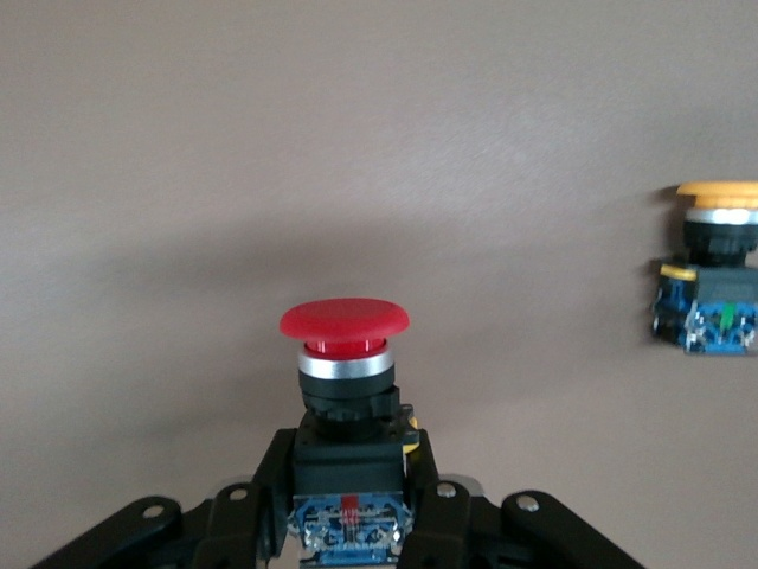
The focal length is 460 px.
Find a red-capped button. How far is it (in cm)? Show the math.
Pixel: (340, 328)
Opposite edges: (282, 332), (409, 324)
Span in pixels = sqrt((409 - 282)**2 + (332 - 324)**2) = 127 px
True span ~ 3.6 cm
Depth = focal length * true span / span in pixels = 460 * 3.6 / 127 = 13.0 cm
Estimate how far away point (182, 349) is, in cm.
23.1
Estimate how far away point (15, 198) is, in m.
0.218
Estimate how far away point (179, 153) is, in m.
0.216
